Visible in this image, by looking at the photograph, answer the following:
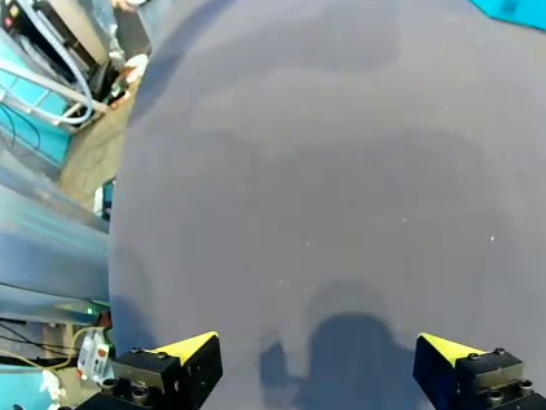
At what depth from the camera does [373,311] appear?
7.52 inches

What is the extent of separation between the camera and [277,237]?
23.6cm

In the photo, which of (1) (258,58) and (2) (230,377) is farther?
(1) (258,58)

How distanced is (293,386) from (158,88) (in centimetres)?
43.9

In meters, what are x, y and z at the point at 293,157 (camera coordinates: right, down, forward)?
(0.019, -0.047, 0.263)

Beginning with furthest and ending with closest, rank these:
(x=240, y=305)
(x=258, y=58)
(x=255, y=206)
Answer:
(x=258, y=58) > (x=255, y=206) > (x=240, y=305)

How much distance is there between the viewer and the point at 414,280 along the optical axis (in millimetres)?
190

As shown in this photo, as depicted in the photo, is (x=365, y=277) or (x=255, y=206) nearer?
(x=365, y=277)

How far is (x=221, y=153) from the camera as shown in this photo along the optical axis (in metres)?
0.29

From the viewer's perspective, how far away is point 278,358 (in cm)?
19.7

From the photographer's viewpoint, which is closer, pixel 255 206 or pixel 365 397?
pixel 365 397

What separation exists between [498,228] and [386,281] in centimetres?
12.1

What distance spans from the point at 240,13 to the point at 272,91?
26.8 cm

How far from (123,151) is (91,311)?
1.691 ft

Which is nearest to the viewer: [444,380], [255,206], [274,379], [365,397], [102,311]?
[444,380]

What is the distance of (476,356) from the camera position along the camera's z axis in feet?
0.20

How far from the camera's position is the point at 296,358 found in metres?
0.19

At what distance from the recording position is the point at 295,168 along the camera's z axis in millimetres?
257

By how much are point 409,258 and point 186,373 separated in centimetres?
18.7

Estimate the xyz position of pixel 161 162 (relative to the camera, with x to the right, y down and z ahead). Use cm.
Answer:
(-13.8, -5.5, 31.4)

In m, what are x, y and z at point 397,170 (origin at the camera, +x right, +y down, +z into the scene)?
(0.112, -0.034, 0.229)

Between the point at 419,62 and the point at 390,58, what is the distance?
39mm

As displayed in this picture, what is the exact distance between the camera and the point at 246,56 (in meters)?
0.35
